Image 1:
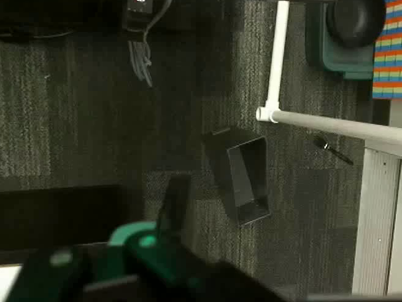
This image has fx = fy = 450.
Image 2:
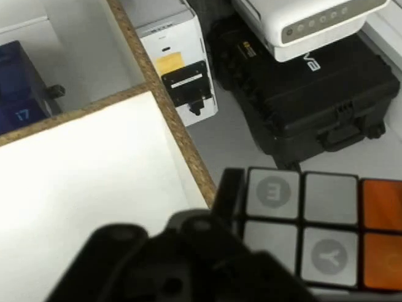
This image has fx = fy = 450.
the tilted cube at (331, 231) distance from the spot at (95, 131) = 1 foot
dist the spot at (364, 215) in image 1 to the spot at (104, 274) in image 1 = 4 feet
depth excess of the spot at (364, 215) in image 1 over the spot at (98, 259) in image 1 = 4 feet
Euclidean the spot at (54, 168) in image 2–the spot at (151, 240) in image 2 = 1 foot
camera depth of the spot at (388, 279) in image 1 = 4 feet
